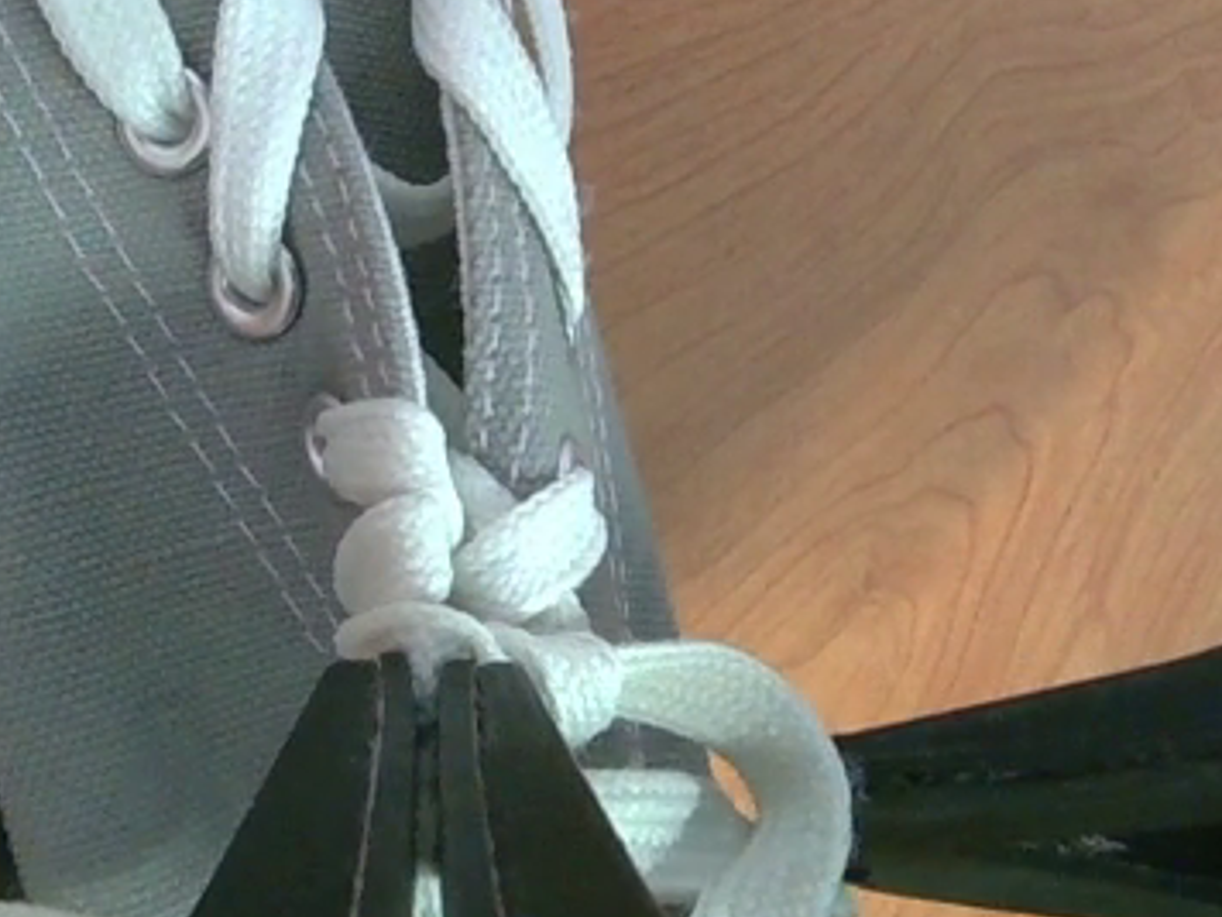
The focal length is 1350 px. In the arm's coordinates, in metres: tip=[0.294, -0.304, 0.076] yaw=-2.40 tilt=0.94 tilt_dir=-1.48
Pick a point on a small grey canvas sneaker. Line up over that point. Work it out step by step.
Small grey canvas sneaker: at (22, 461)
Spot straight below the gripper: (204, 722)
Offset right in the image ≈ -0.017 m
Offset up in the image ≈ 0.022 m
Image right, in the arm's axes = (cos(yaw), sin(yaw)) = (cos(-2.40), sin(-2.40)) = (-0.737, -0.675)
Image up, in the arm's axes = (-sin(yaw), cos(yaw)) = (0.675, -0.737)
Move = offset right * image right + offset up * image up = -0.017 * (-0.737, -0.675) + 0.022 * (0.675, -0.737) = (0.027, -0.005) m
Goal = tip + move = (0.294, -0.304) + (0.027, -0.005) = (0.321, -0.309) m
Distance to move = sqrt(0.027^2 + (-0.005)^2) = 0.027 m
Lined up already (within 0.02 m)? 0.027 >= 0.02, so no
